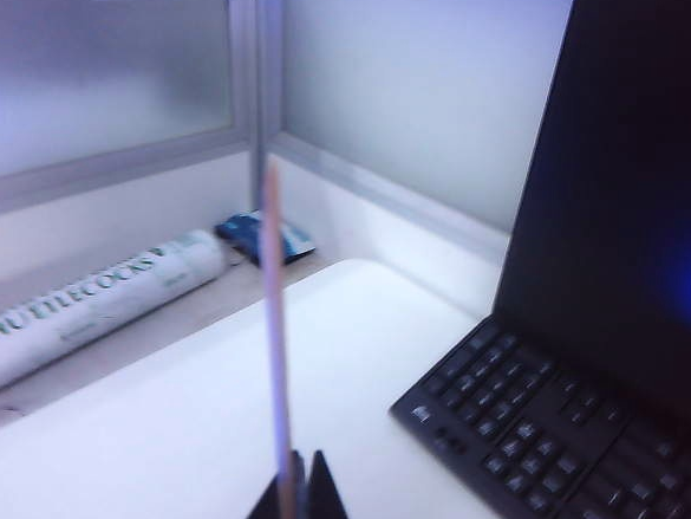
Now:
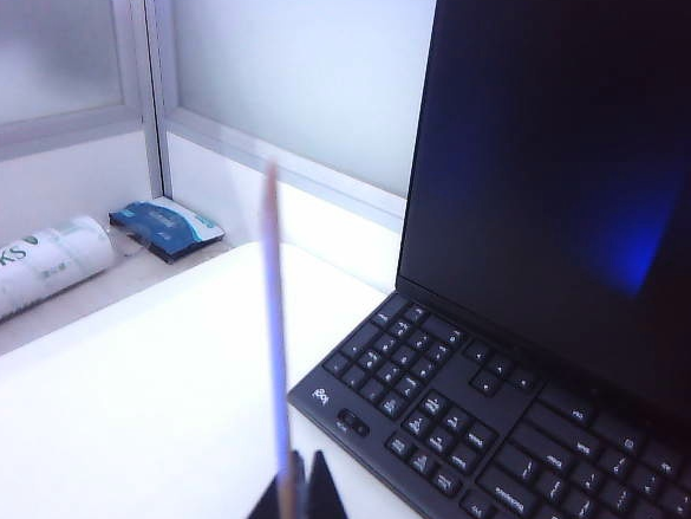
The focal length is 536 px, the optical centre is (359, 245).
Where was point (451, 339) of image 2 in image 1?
[541, 370]
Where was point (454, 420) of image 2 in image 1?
[545, 446]
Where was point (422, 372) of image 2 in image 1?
[515, 399]
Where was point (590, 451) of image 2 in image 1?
[673, 485]
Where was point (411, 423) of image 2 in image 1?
[505, 446]
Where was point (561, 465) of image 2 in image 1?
[645, 496]
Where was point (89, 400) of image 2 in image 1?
[220, 401]
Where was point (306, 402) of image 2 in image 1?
[407, 418]
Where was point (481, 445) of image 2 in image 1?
[570, 471]
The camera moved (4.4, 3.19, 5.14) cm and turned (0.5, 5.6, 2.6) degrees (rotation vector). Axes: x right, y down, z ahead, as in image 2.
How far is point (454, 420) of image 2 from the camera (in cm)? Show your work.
Match in image 1: (545, 446)
Lens distortion: small
Without the rotation = (545, 446) rotated by (-0.5, -5.6, -2.6) degrees = (497, 438)
Shift in x = 497 − 454 = 43 px
Pixels from centre = 497 − 359 = 138 px
Depth = (focal length × move right − pixels from centre × move ahead) / shift = (536 × 4.4 − 138 × 5.14) / 43 = (2358.4 − 709.32) / 43 = 1649.08 / 43 = 38.4 cm
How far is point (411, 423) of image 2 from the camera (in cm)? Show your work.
Match in image 1: (505, 446)
Lens distortion: small
Without the rotation = (505, 446) rotated by (-0.5, -5.6, -2.6) degrees = (459, 441)
Shift in x = 459 − 411 = 48 px
Pixels from centre = 459 − 359 = 100 px
Depth = (focal length × move right − pixels from centre × move ahead) / shift = (536 × 4.4 − 100 × 5.14) / 48 = (2358.4 − 514) / 48 = 1844.4 / 48 = 38.4 cm
